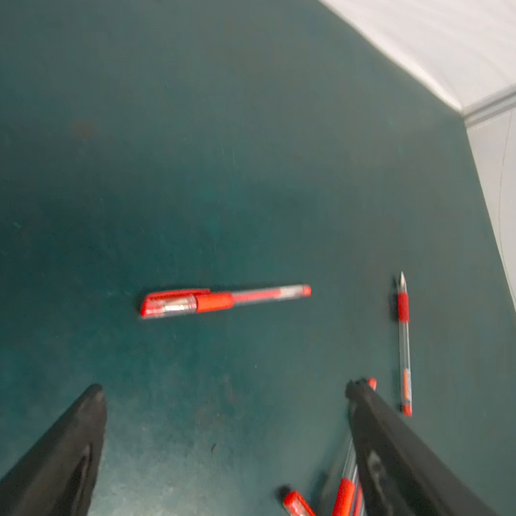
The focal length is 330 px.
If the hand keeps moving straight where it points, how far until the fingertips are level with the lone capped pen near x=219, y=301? 117 millimeters
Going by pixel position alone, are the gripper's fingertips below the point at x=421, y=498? no
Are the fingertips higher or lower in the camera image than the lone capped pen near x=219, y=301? lower
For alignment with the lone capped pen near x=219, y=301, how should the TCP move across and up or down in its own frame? 5 millimeters left, 62 millimeters down
